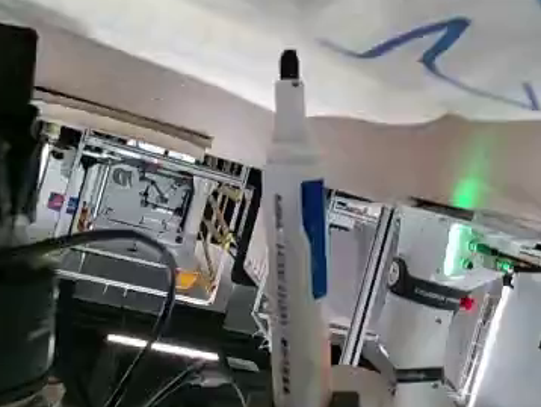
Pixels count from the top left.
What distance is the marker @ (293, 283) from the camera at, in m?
0.130 m

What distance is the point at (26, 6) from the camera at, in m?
0.282 m

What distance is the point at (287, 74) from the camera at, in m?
0.133 m

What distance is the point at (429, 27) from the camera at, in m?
0.116 m

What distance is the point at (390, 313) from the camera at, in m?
0.864 m

